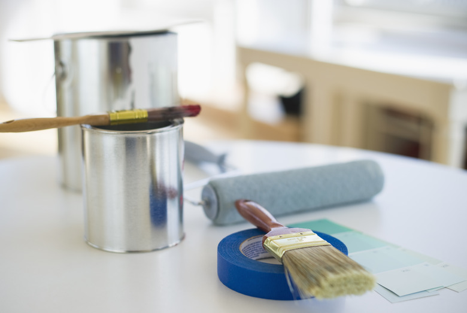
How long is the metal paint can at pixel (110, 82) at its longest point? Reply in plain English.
Lengthwise, the metal paint can at pixel (110, 82) comes in at around 19.6 cm.
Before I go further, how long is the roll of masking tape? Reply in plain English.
The real-world length of the roll of masking tape comes to approximately 12.6 cm.
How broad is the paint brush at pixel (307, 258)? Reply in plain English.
The real-world width of the paint brush at pixel (307, 258) is close to 5.2 cm.
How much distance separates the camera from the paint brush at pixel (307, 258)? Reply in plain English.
The range from the camera to the paint brush at pixel (307, 258) is 75.0 cm.
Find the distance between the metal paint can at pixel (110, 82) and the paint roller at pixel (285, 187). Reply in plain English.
The real-world distance between the metal paint can at pixel (110, 82) and the paint roller at pixel (285, 187) is approximately 27.1 cm.
